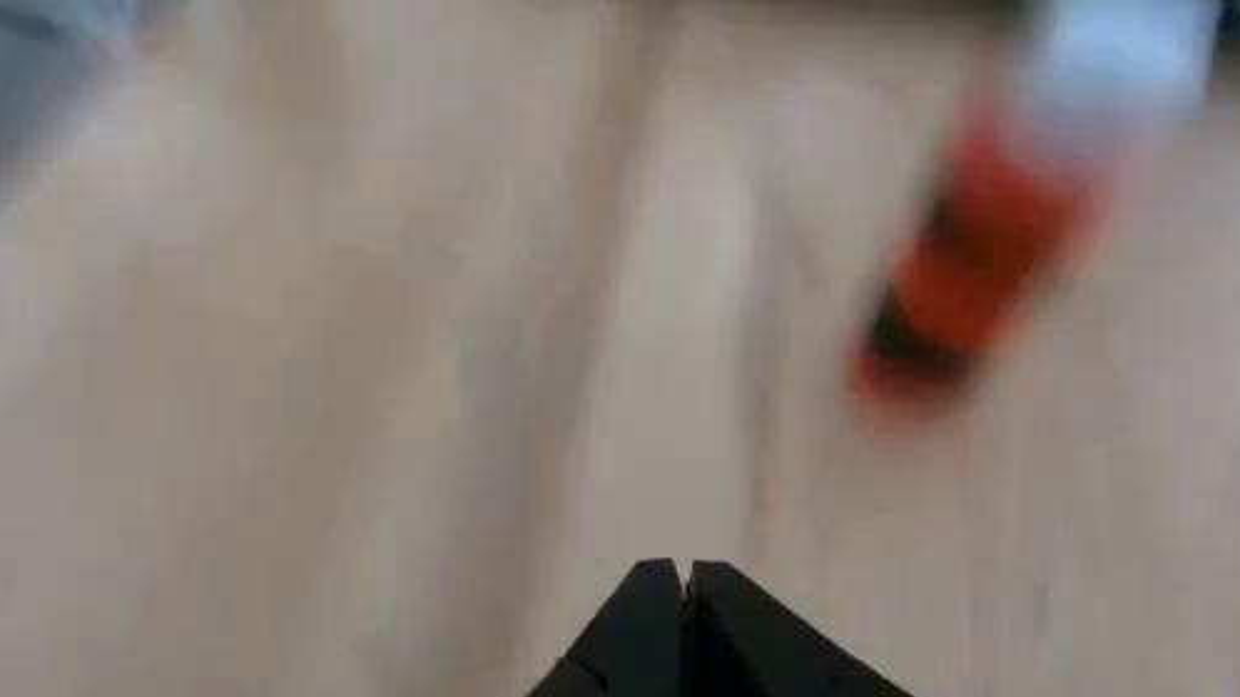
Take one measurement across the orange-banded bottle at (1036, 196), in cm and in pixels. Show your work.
True size ≈ 3.1 cm
Opposite edges: (959, 133), (1081, 232)
Size in the image = √((1081 - 959)² + (232 - 133)²) = 157 px
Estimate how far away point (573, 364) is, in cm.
19.9
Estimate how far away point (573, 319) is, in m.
0.207
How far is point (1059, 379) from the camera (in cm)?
21.1
